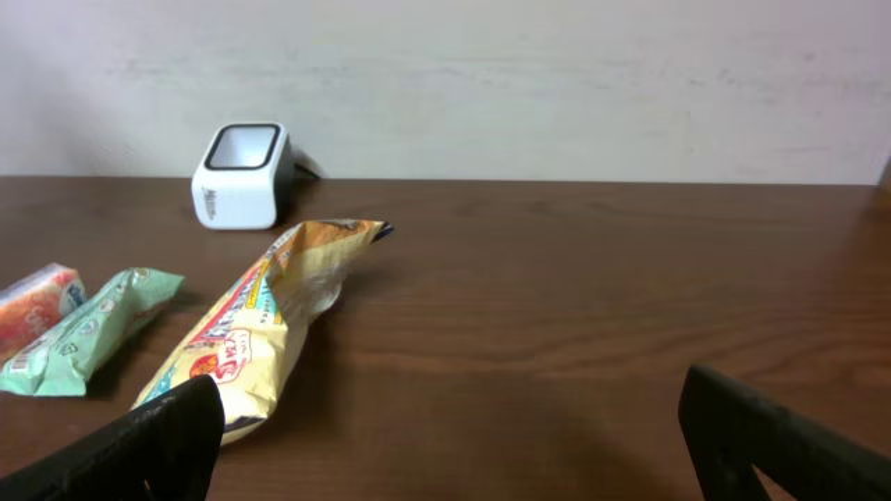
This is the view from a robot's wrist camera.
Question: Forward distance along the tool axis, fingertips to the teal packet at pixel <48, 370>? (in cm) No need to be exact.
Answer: About 15 centimeters, forward only.

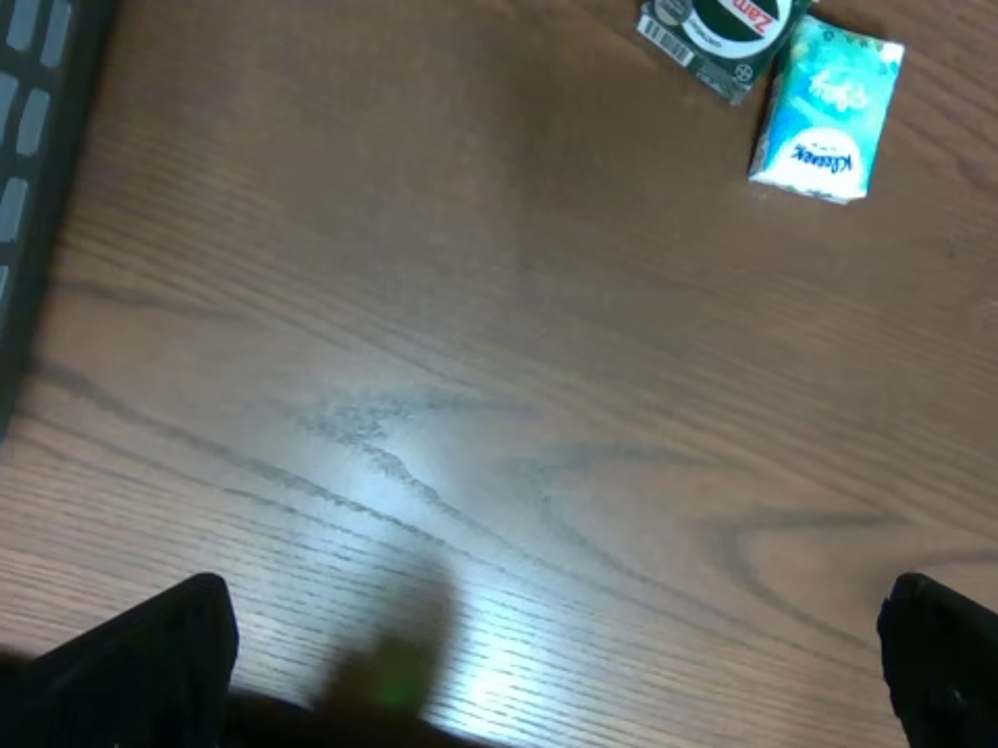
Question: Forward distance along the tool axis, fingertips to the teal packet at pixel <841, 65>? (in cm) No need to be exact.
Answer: About 27 centimeters, forward only.

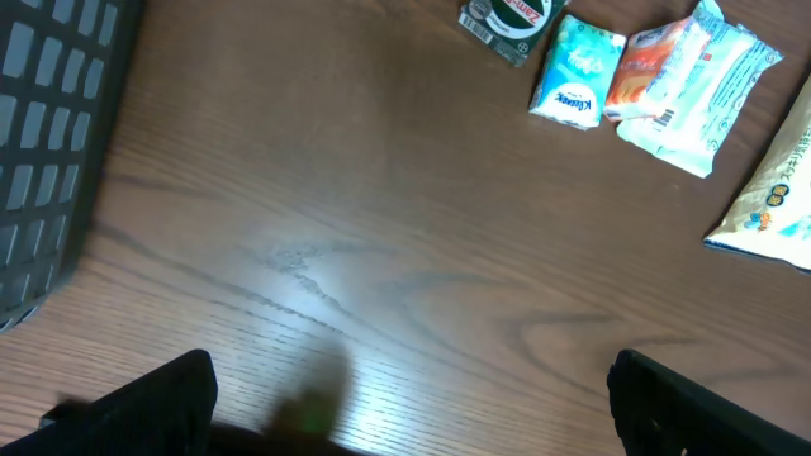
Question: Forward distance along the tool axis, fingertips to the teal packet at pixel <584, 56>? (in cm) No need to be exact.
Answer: About 27 centimeters, forward only.

